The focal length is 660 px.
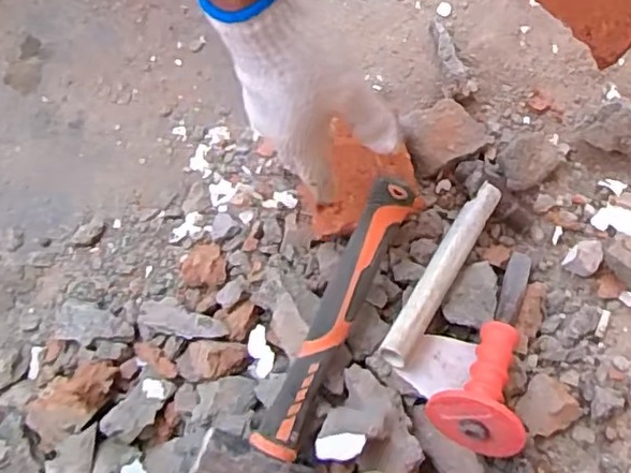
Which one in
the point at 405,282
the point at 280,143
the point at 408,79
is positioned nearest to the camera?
the point at 280,143

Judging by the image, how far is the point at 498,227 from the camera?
632 millimetres

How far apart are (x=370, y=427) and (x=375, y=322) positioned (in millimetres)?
104

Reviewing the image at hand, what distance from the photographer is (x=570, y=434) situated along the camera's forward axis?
0.553 m

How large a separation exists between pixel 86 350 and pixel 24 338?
68mm

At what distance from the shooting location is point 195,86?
2.379 feet

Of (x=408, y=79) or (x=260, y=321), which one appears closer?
(x=260, y=321)

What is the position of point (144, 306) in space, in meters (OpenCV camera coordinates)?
(-0.159, 0.063, 0.667)

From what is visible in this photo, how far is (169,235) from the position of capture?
69.0 centimetres

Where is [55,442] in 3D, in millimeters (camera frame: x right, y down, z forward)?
(-224, 177, 639)

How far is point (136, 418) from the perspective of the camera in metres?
0.616

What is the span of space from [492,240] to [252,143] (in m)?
0.270

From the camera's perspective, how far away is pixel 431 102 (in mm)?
681

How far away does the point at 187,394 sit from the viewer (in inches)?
24.87

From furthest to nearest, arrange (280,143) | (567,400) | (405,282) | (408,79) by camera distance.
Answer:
(408,79) > (405,282) > (567,400) > (280,143)

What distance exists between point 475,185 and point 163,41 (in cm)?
38.3

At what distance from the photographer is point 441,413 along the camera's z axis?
513 mm

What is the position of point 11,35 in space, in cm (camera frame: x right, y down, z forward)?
(-33.0, -22.5, 75.4)

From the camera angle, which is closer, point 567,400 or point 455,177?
point 567,400

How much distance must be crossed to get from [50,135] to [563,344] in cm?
56.4

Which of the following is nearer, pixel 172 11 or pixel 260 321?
pixel 260 321

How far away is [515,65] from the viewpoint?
0.676m

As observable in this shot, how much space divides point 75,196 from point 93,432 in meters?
0.236
